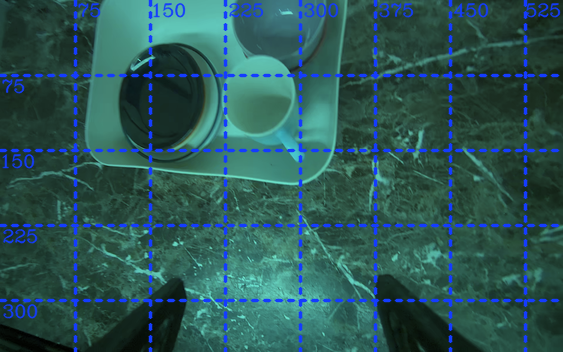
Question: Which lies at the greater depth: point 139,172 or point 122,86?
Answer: point 139,172

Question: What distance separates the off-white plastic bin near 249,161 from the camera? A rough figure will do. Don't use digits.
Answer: thirteen inches

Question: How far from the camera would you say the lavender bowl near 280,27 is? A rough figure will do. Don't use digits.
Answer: eleven inches

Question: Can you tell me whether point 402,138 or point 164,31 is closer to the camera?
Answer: point 402,138

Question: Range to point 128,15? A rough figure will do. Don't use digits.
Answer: thirteen inches

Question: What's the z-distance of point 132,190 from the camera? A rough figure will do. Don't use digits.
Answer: fourteen inches

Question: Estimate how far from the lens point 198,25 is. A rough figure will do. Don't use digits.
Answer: thirteen inches

